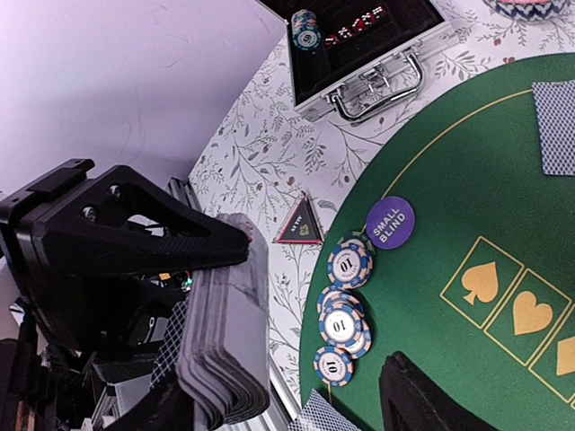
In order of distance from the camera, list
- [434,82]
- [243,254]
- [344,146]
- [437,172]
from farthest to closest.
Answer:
[344,146] > [434,82] > [437,172] > [243,254]

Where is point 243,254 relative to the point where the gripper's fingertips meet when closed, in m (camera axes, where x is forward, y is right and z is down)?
(0.020, -0.018, -0.037)

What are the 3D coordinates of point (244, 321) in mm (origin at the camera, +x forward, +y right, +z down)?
(92, -14, 34)

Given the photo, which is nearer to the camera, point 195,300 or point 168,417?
point 168,417

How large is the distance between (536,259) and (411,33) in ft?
0.763

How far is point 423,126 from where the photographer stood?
0.845 feet

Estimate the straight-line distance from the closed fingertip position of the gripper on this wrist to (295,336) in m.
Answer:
0.214

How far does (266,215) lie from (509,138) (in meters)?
0.280

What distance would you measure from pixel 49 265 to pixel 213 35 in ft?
1.766

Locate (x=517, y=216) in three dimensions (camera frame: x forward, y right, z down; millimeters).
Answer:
(182, 167, 2)

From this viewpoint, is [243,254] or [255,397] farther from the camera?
[243,254]

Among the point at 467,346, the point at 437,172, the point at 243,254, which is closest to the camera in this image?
the point at 243,254

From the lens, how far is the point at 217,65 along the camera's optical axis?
53.3 centimetres

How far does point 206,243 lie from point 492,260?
19.7cm

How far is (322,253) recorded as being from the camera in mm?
300

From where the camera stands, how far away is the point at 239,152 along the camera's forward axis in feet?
1.519

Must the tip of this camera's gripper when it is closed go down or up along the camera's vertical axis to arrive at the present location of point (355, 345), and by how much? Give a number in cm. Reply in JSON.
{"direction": "down", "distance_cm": 5.8}

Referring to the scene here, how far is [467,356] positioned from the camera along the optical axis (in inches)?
7.05

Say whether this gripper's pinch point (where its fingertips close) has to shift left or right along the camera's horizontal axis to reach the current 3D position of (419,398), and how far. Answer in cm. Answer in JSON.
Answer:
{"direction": "right", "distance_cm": 3.2}

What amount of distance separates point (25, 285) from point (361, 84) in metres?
0.329

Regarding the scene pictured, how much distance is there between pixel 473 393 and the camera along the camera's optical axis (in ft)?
0.545

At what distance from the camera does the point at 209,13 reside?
0.461 metres

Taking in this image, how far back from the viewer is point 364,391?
0.224m

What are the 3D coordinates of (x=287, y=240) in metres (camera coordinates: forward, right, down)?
(0.333, -0.001, 0.029)

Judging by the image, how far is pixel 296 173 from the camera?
1.179 ft

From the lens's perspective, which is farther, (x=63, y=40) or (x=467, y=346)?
(x=63, y=40)

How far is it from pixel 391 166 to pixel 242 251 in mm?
203
